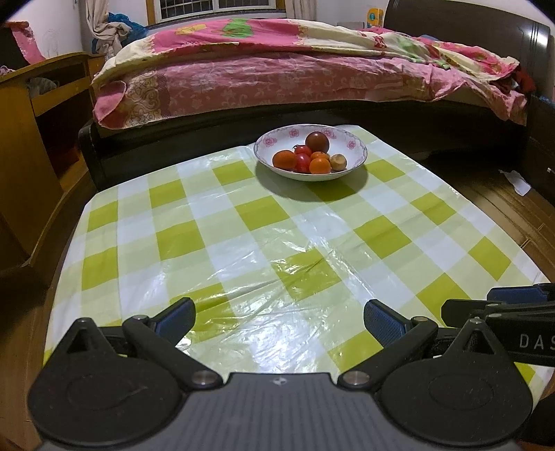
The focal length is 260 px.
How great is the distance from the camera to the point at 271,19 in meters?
0.448

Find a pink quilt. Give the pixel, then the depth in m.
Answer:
(277, 69), 0.420 m

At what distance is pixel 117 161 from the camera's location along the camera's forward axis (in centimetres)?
39.1

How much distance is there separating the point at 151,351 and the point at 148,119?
44.8cm

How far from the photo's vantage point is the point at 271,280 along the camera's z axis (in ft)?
0.856

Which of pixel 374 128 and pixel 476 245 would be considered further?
pixel 374 128

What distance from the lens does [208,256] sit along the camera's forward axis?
283 mm

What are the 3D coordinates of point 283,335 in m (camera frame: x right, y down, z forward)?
(0.004, 0.083, 0.217)

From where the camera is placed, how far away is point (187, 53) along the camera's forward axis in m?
0.370

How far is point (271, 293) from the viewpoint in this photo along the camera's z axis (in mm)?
250

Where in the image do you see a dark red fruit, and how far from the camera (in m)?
[316,141], 0.401 m

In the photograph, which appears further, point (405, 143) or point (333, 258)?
point (405, 143)

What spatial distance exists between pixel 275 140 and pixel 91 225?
0.348 meters

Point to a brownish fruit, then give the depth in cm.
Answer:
[338, 161], 37.2 cm

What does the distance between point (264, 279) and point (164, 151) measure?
325 millimetres

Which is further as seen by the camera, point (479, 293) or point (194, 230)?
point (194, 230)

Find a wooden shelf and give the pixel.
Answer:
[30, 115]

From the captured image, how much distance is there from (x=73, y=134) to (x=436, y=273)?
1454 mm

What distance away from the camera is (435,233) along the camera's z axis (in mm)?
296

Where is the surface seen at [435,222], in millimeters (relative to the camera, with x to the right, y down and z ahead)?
(215, -25, 309)

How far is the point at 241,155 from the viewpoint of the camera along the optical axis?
1.440 ft
